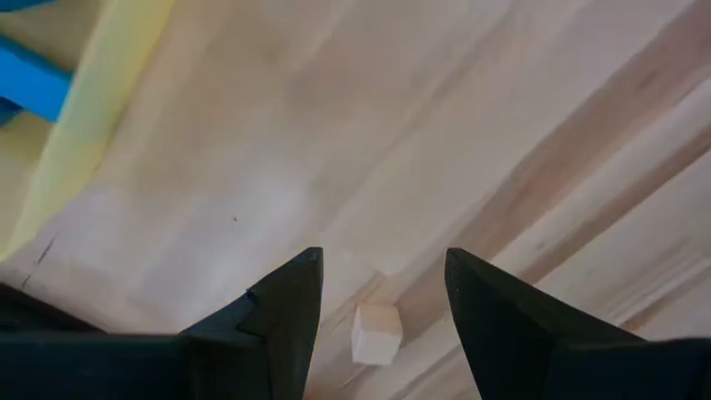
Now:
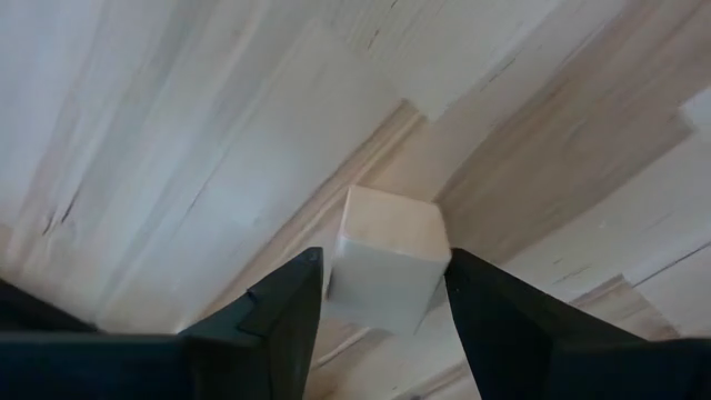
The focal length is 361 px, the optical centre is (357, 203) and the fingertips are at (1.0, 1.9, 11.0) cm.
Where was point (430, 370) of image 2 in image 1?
[409, 378]
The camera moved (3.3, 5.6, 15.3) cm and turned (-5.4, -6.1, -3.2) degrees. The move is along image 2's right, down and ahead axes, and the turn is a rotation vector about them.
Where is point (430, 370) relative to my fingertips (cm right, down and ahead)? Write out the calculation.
Match in image 1: (409, 378)
Lens distortion: small, but the shift is too small to rely on once the turn is undone
Depth ≈ 15.9 cm
Right of the camera = (x - centre x) · depth / focal length = (430 - 357) · 15.9 / 361 = 3.2 cm
Down from the camera = (y - centre y) · depth / focal length = (370 - 203) · 15.9 / 361 = 7.4 cm
From the fingertips = (right, down, depth) - fingertips = (3.2, 7.4, 15.9) - (1.0, 1.9, 11.0) = (2.2, 5.5, 4.9) cm
Between the fingers? no
